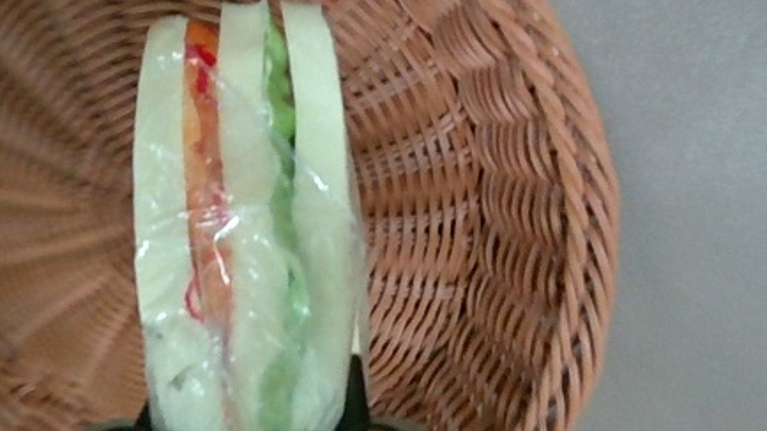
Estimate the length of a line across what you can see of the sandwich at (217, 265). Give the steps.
Real size ≈ 4.0 cm
Endpoints: (135, 267), (363, 263)
Size in the image = √((363 − 135)² + (267 − 263)²) = 228 px
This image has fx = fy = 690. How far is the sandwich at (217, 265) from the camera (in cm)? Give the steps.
Distance from the camera = focal length × real size ÷ size in the image = 690 × 4.0 ÷ 228 = 12.1 cm
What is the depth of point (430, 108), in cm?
23.6
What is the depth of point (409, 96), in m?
0.24
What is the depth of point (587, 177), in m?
0.20
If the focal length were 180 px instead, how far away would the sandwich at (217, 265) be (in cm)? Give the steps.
Distance from the camera = focal length × real size ÷ size in the image = 180 × 4.0 ÷ 228 = 3.2 cm
